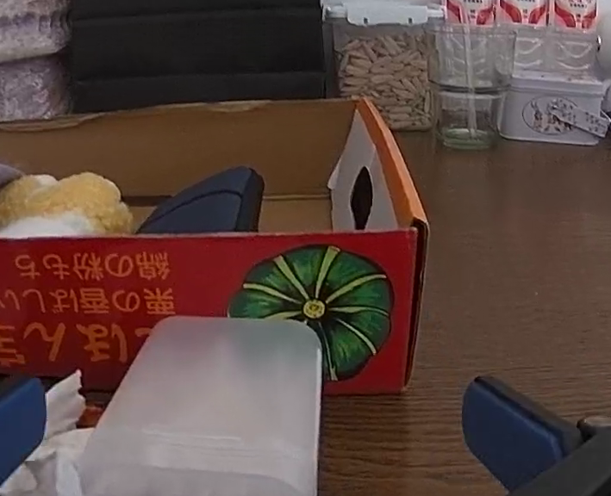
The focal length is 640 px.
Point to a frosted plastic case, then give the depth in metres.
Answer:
(213,434), 0.166 metres

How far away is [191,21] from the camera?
59.3 centimetres

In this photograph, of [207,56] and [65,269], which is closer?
[65,269]

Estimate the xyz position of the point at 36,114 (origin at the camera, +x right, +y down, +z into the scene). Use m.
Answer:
(-0.290, -0.144, 0.642)

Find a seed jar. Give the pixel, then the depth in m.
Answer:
(381,68), 0.608 m

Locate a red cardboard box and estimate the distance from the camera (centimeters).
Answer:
(49, 296), 22.6 centimeters

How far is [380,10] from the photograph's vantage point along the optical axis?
1.901 feet

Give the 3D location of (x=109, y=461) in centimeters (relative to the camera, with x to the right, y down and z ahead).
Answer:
(-5.1, 5.8, 15.9)

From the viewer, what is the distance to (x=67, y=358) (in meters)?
0.239

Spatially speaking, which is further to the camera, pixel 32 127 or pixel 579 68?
pixel 579 68

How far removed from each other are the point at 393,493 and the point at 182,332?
0.090 m

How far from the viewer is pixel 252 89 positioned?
0.615m

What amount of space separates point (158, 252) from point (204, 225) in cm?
5.8

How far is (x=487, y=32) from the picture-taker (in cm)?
56.8

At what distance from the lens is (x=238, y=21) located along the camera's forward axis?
23.21 inches

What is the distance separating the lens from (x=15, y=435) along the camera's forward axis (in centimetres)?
10.8

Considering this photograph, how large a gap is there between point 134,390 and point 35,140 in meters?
0.313

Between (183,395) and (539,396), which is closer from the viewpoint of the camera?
(183,395)

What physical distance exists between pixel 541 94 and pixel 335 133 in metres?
0.268

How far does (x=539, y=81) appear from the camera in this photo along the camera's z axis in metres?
0.578
